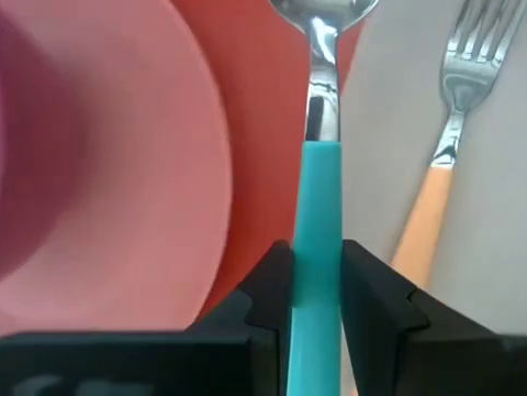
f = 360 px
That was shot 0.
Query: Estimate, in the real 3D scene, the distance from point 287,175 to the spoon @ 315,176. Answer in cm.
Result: 7.9 cm
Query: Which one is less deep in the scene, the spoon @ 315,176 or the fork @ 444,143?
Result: The spoon
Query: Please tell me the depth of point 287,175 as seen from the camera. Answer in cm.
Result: 18.0 cm
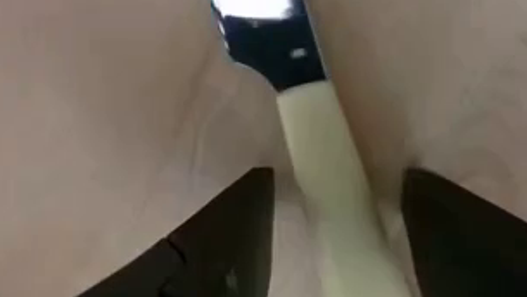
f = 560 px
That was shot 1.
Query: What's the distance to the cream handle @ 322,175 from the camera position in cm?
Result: 9.7 cm
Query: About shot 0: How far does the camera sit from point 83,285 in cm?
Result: 20.5 cm
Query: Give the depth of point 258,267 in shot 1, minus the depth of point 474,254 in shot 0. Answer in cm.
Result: -7.4 cm
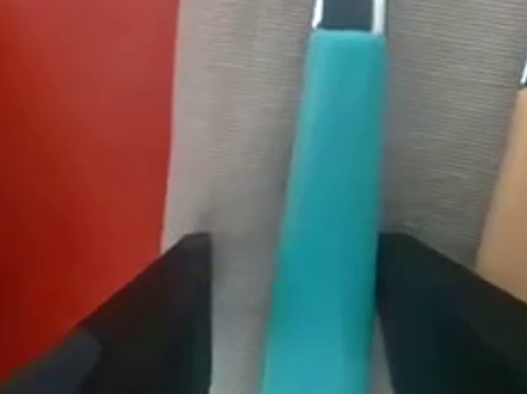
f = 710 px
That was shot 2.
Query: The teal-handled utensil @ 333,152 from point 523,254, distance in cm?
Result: 2.8 cm
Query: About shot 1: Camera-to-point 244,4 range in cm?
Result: 8.9 cm
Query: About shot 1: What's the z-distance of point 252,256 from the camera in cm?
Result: 8.0 cm
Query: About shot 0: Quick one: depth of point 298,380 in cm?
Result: 9.5 cm
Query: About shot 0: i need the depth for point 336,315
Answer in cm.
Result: 9.4 cm
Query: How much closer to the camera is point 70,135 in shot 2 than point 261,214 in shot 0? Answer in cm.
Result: 7.0 cm
